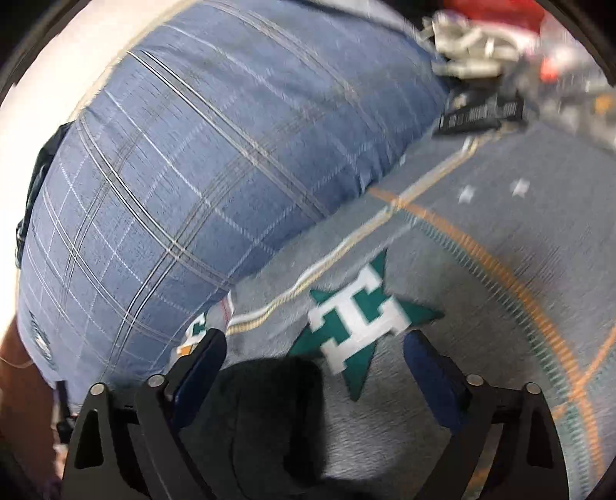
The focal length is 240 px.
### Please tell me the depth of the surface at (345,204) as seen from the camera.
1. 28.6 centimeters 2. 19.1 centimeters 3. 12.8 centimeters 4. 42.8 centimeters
1

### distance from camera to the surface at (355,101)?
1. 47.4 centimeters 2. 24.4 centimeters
2

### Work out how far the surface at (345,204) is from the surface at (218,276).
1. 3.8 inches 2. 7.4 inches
2

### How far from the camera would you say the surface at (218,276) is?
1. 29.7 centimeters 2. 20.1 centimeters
1

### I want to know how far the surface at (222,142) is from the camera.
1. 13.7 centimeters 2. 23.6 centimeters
2

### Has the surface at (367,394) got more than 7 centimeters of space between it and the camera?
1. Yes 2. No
1

